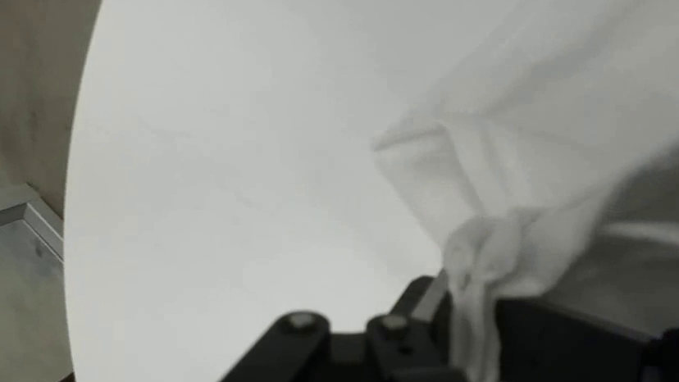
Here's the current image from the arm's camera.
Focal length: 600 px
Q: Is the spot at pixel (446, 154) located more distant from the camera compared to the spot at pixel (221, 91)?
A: nope
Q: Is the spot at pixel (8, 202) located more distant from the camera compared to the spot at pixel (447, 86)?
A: yep
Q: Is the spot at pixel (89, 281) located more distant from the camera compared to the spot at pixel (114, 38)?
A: yep
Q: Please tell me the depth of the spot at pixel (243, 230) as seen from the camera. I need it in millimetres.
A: Along the camera's viewing axis, the spot at pixel (243, 230) is 304 mm out.
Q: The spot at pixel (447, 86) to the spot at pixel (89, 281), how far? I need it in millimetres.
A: The distance from the spot at pixel (447, 86) to the spot at pixel (89, 281) is 274 mm.
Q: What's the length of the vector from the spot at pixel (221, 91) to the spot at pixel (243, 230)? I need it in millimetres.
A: In the real scene, the spot at pixel (221, 91) and the spot at pixel (243, 230) are separated by 69 mm, point to point.
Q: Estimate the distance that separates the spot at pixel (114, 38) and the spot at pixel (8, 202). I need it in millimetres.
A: Between the spot at pixel (114, 38) and the spot at pixel (8, 202), the distance is 1461 mm.
